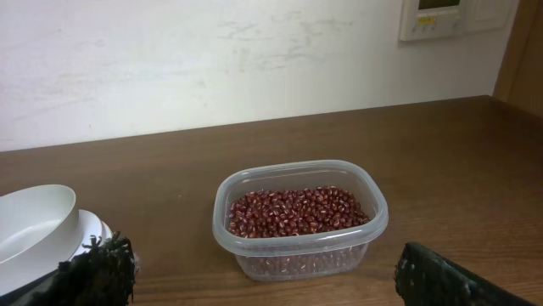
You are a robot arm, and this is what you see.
Prompt: What's the camera's distance to the point at <428, 25>?
Response: 21.1 inches

Prompt: How far from the camera would you say the point at <114, 110> is?
Response: 23.2 inches

Prompt: How far is it from the point at <85, 83> over to the point at <114, 110>?
Response: 2.9 inches

Prompt: How far is the point at <85, 83> from where the picture was taken?
Response: 22.0 inches

Prompt: How far does the camera sit from the point at <410, 110>?
Response: 23.7 inches

